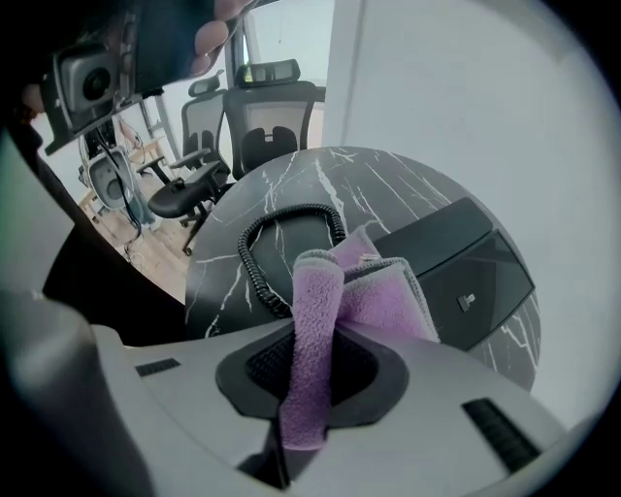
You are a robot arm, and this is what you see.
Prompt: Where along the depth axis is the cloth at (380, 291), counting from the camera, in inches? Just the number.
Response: 4.0

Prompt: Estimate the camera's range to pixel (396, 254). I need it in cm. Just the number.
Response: 11.8

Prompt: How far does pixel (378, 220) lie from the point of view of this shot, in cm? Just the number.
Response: 22.6

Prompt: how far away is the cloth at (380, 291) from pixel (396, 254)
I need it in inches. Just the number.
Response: 1.5

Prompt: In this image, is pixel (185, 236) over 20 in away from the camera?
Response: yes

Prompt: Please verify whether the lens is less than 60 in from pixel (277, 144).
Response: yes

